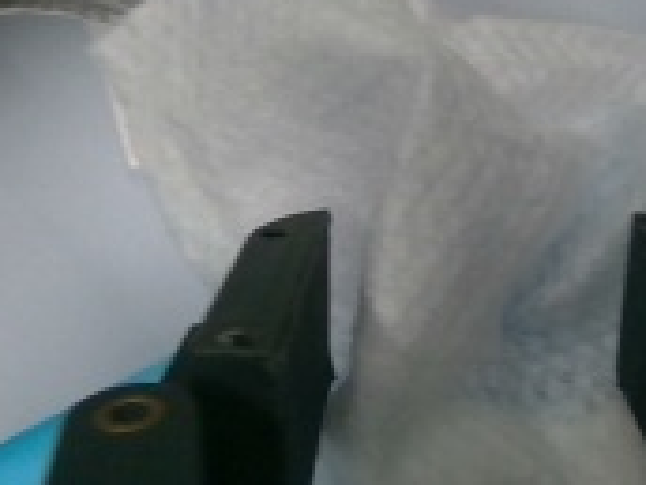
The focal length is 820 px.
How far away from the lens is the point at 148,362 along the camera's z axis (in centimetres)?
18.4

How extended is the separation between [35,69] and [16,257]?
0.045m

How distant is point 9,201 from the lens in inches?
7.64

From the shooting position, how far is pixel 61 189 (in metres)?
0.193

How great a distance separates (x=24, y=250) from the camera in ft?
0.628

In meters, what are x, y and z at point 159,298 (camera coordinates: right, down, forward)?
(-0.036, 0.012, 0.186)

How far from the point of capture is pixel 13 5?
17.9 cm

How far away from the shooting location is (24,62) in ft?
0.654

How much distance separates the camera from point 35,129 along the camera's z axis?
196 millimetres

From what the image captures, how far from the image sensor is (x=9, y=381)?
0.187 m

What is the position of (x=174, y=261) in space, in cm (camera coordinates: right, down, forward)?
(-3.3, 0.4, 18.7)
